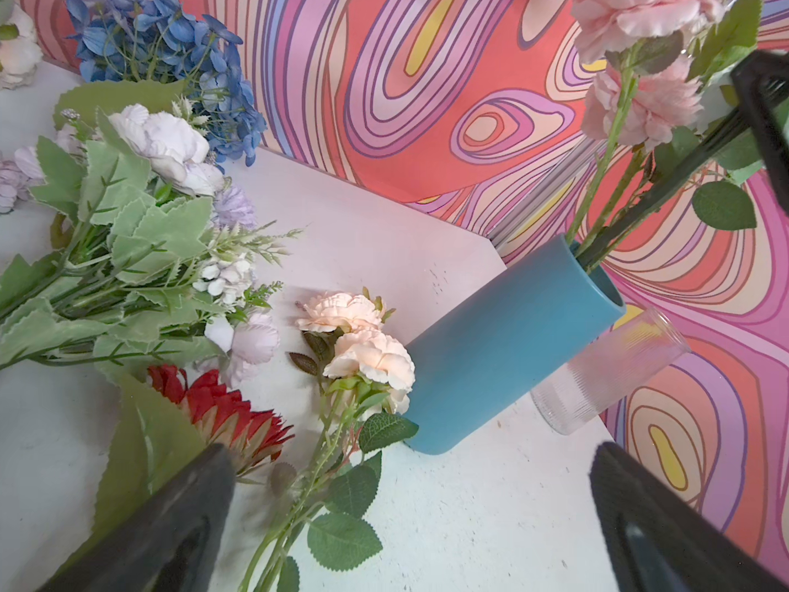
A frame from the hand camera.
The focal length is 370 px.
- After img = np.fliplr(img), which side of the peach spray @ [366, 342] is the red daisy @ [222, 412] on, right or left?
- right
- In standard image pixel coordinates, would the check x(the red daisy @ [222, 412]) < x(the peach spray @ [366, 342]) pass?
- yes
